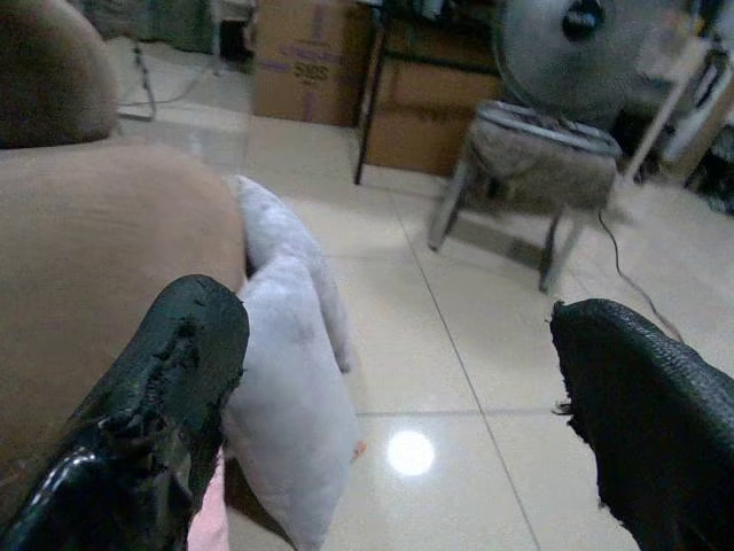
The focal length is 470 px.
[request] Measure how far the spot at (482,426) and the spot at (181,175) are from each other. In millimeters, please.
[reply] 747 millimeters
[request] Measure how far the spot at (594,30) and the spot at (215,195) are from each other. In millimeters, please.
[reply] 994 millimeters
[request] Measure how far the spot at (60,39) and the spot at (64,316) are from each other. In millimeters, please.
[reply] 562 millimeters
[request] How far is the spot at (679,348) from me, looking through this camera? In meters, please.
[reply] 0.074 meters
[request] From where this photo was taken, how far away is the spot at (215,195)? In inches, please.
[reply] 29.8 inches
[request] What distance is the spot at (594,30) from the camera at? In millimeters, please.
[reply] 1126 millimeters
